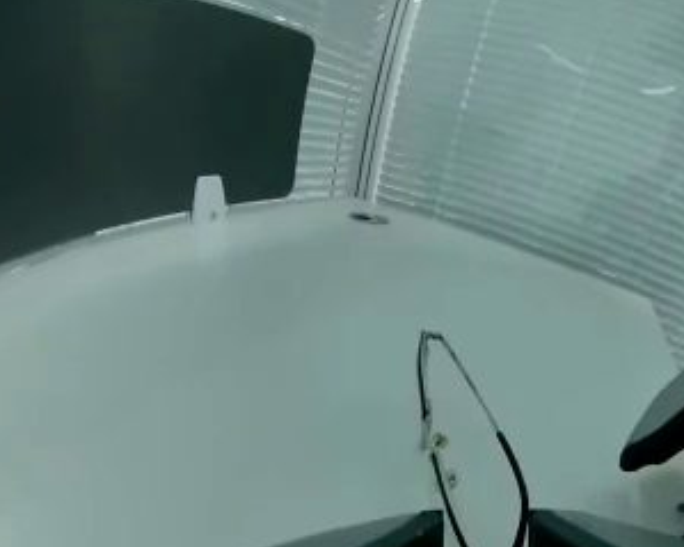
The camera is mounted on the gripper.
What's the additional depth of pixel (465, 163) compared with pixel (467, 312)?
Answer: Something like 324 millimeters.
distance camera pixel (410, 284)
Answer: About 360 millimeters from the camera.
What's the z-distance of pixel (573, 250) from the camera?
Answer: Around 523 millimeters.
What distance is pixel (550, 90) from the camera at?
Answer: Somewhere near 510 millimeters.
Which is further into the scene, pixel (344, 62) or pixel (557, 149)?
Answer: Pixel (344, 62), I'd say.
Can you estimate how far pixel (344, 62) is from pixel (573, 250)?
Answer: I get 532 millimeters.
